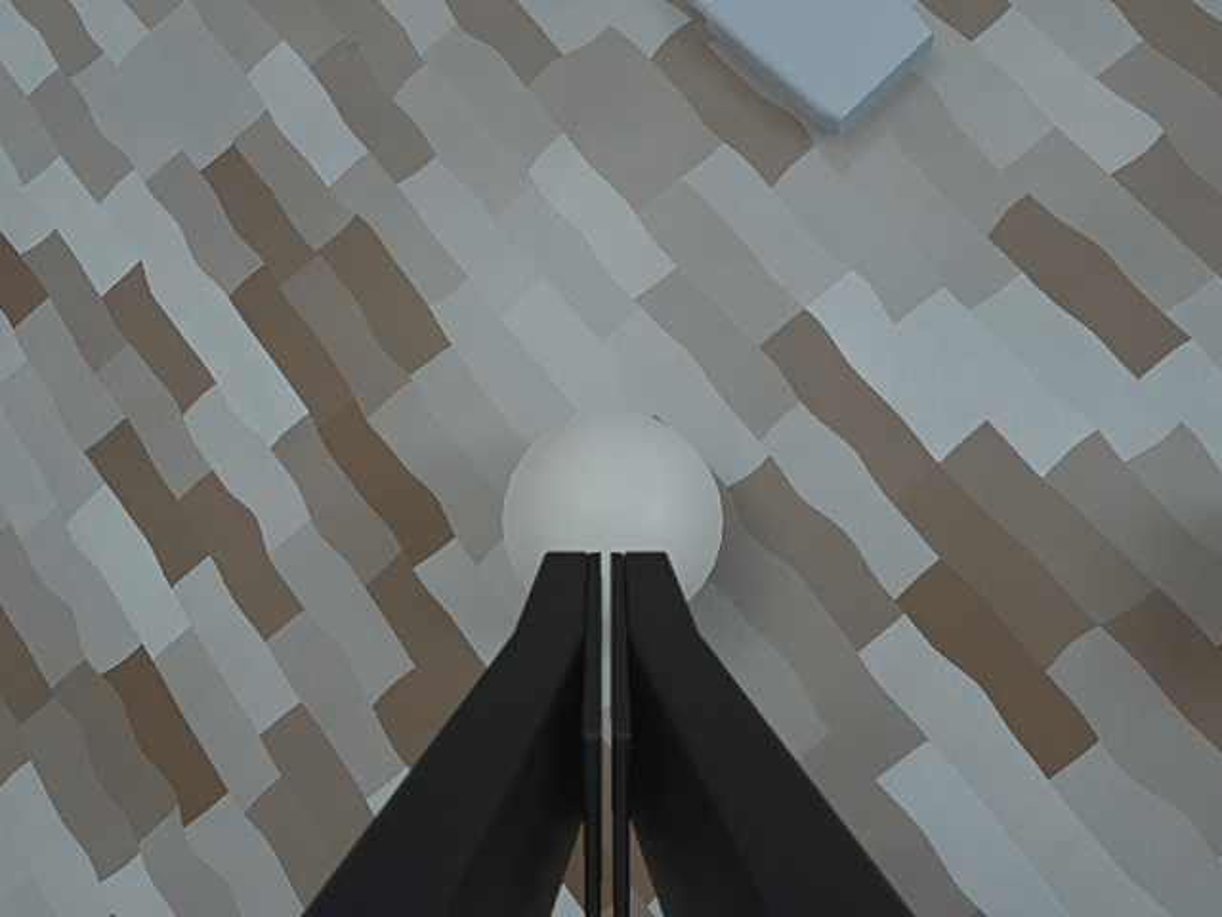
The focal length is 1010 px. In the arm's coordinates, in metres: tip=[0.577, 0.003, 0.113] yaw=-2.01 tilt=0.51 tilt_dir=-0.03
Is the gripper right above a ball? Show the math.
Ball: pixel (613, 499)
Where the gripper would land: (702, 637)
Gap right in the image ≈ -0.009 m
Gap up in the image ≈ 0.023 m
Image right, in the arm's axes = (cos(yaw), sin(yaw)) = (cos(-2.01), sin(-2.01)) = (-0.425, -0.905)
Image up, in the arm's axes = (-sin(yaw), cos(yaw)) = (0.905, -0.425)
Move = gap right × image right + gap up × image up = -0.009 × (-0.425, -0.905) + 0.023 × (0.905, -0.425) = (0.025, -0.002) m
Goal = tip + move = (0.577, 0.003) + (0.025, -0.002) = (0.602, 0.001) m
Distance to move = √(0.025² + (-0.002)²) = 0.025 m
Lined up (within 0.02 m)? 0.025 ≥ 0.02, so no
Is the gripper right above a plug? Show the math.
Plug: pixel (823, 50)
Where the gripper would land: (702, 637)
Gap right in the image ≈ 0.031 m
Gap up in the image ≈ 0.125 m
Image right, in the arm's axes = (cos(yaw), sin(yaw)) = (cos(-2.01), sin(-2.01)) = (-0.425, -0.905)
Image up, in the arm's axes = (-sin(yaw), cos(yaw)) = (0.905, -0.425)
Move = gap right × image right + gap up × image up = 0.031 × (-0.425, -0.905) + 0.125 × (0.905, -0.425) = (0.100, -0.081) m
Goal = tip + move = (0.577, 0.003) + (0.100, -0.081) = (0.677, -0.078) m
Distance to move = √(0.100² + (-0.081)²) = 0.129 m
Lined up (within 0.02 m)? 0.129 ≥ 0.02, so no
